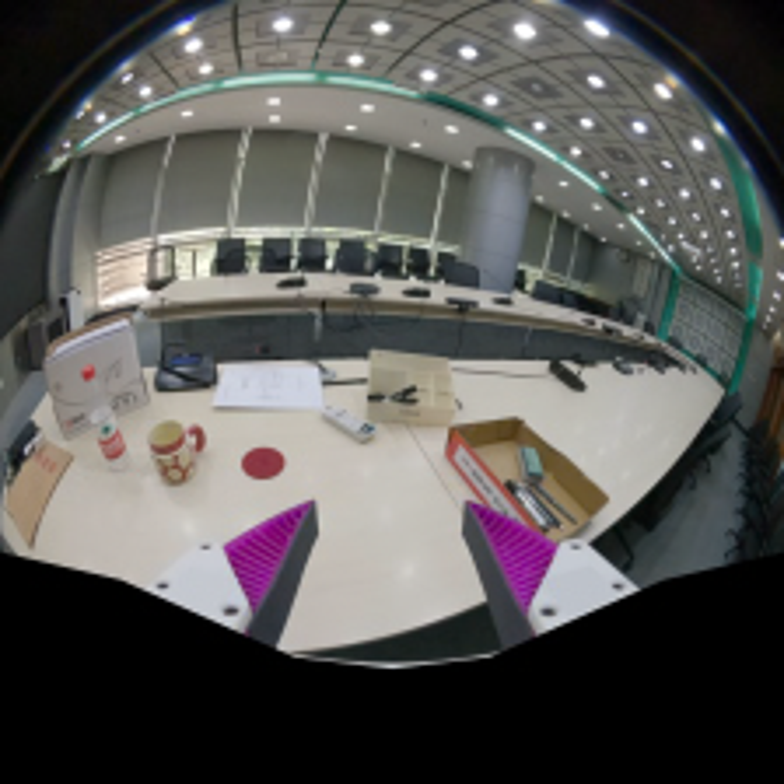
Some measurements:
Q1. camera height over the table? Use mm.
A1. About 428 millimeters

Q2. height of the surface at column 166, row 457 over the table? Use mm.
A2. About 67 millimeters

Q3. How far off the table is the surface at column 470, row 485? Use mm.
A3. About 0 millimeters

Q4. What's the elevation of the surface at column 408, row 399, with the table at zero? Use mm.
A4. About 79 millimeters

